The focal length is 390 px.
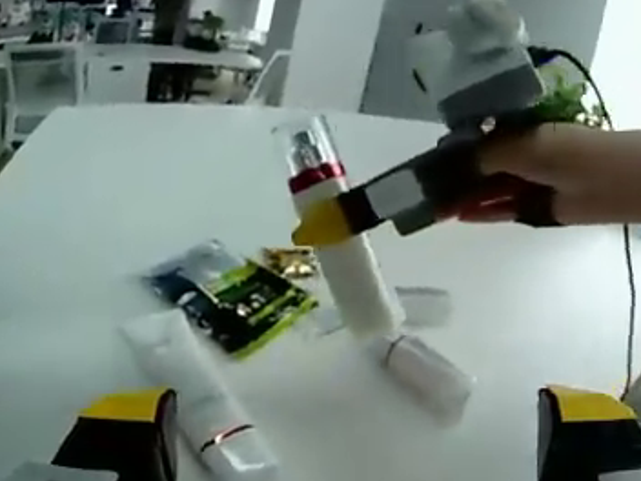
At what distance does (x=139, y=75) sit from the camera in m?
2.016

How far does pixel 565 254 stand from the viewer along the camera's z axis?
621 millimetres

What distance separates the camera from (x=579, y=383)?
1.102 ft

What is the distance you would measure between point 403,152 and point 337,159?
31.23 inches

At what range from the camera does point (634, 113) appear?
68.55 inches

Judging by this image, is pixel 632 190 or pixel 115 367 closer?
pixel 632 190

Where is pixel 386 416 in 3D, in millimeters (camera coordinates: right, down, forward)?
(52, 146, 293)

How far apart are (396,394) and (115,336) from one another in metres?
0.257

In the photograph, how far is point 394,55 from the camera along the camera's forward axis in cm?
352.7

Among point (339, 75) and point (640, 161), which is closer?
point (640, 161)

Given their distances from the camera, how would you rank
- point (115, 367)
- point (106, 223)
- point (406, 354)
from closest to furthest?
1. point (115, 367)
2. point (406, 354)
3. point (106, 223)

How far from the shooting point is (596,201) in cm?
17.9

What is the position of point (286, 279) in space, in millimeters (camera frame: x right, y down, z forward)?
(-38, 44, 436)

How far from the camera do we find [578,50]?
197.7 cm

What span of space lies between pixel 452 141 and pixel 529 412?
27.4cm

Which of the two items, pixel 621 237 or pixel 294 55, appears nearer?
pixel 621 237

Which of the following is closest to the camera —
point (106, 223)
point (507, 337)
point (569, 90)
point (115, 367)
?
point (115, 367)

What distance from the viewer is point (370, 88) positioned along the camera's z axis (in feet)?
12.637

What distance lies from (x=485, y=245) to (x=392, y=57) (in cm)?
351.3

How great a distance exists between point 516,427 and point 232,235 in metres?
0.398

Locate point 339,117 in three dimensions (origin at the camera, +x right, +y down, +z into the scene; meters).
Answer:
(0.059, -0.406, 1.233)

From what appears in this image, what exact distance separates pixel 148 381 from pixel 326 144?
23.5cm

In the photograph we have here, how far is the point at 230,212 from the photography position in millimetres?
552
